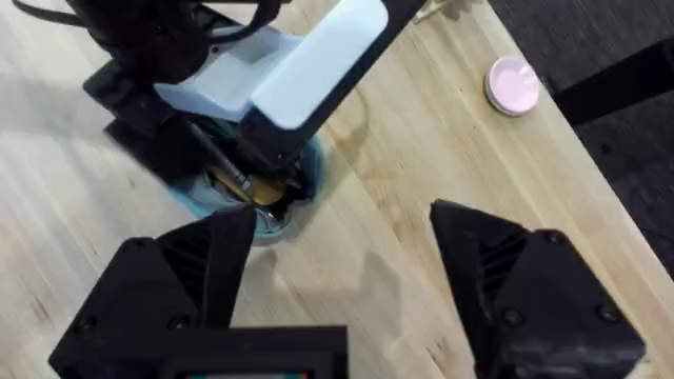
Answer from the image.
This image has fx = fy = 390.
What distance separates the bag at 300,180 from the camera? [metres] 0.399 metres
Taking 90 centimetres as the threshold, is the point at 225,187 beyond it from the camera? no
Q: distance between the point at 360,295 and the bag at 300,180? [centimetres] 15.1 centimetres
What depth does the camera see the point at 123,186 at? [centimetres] 39.9 centimetres
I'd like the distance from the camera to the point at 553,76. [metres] 1.654 metres
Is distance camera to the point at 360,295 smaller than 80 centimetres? yes
